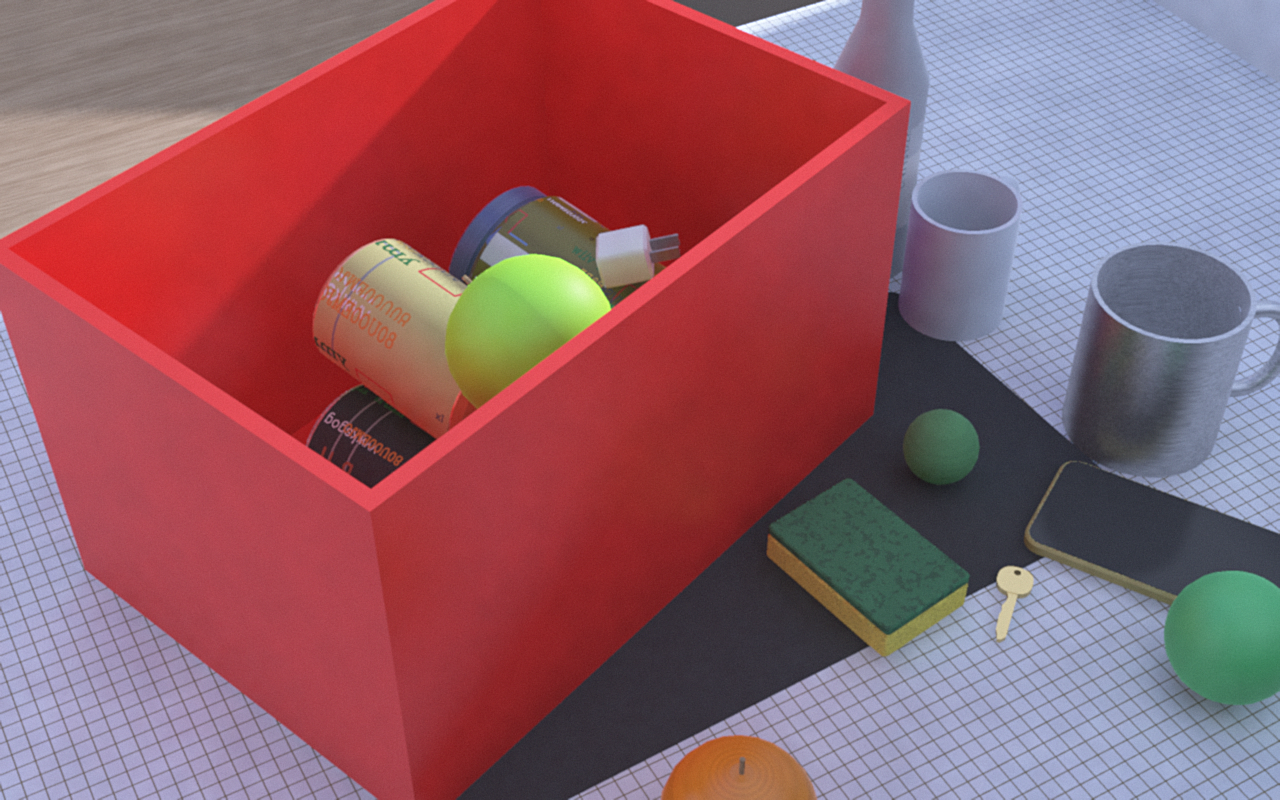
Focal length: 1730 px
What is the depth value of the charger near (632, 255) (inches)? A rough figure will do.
Around 35 inches
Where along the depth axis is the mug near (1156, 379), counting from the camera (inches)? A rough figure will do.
Around 37 inches
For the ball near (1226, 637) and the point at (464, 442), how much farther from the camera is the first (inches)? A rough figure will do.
Around 5 inches
